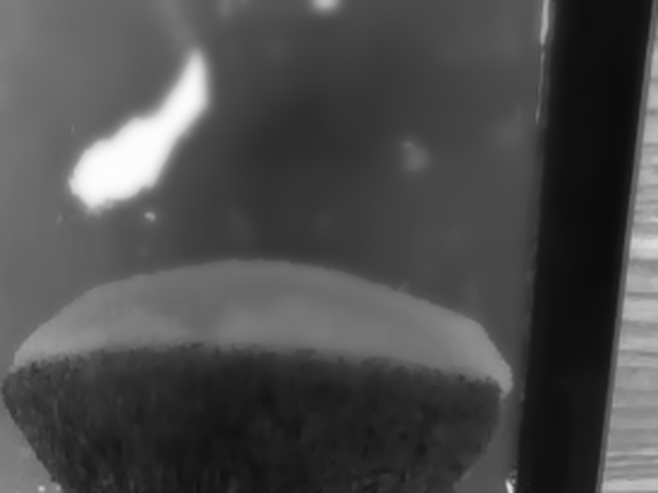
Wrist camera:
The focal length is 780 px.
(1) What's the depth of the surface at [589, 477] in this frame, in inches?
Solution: 7.8 in
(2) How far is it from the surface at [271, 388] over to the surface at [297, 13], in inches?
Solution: 5.7 in
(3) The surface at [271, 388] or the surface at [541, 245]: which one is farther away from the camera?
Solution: The surface at [541, 245]
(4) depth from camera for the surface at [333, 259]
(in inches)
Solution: 8.5 in
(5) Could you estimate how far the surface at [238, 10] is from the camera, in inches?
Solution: 7.9 in
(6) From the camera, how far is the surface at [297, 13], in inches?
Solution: 7.9 in
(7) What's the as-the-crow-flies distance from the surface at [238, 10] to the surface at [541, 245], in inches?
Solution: 4.0 in
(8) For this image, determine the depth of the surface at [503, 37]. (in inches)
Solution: 8.1 in
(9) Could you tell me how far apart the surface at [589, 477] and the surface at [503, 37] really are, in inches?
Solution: 4.4 in
